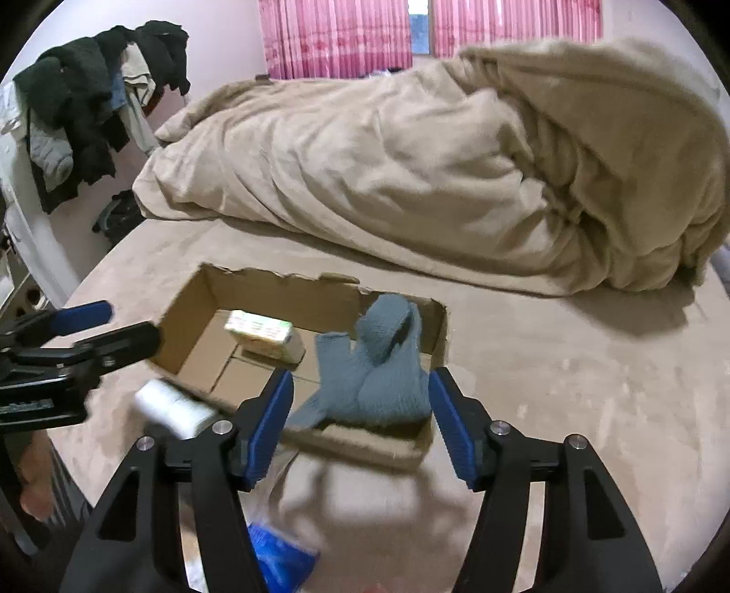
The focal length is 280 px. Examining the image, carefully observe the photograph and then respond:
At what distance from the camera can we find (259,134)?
36.5 centimetres

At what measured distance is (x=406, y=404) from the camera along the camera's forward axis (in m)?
0.168

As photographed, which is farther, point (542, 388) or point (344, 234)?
point (344, 234)

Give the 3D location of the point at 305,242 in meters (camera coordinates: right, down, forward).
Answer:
(-0.080, -0.083, 0.396)

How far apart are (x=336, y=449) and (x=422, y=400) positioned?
0.072 m

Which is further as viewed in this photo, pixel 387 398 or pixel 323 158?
pixel 323 158

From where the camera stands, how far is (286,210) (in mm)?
374

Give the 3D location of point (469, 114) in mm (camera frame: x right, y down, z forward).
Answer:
(122, -208, 249)

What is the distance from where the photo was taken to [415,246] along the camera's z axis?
12.98 inches

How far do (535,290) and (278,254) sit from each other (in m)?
0.350

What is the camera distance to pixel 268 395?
0.304ft

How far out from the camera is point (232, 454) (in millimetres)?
67

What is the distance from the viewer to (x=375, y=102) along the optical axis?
14.91 inches

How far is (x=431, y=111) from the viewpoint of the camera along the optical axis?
276 mm

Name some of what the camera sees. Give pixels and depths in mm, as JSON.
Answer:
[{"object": "rumpled beige duvet", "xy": [411, 174], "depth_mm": 281}, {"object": "tan bed", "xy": [570, 365], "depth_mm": 237}, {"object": "grey-blue knitted sock", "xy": [379, 374], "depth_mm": 192}, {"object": "open cardboard box", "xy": [256, 283], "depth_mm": 260}, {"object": "small printed packet", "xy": [263, 335], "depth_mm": 224}]

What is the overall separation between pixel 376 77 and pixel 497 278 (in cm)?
55.0

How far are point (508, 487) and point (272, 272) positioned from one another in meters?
0.239

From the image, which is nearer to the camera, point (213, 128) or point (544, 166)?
point (544, 166)
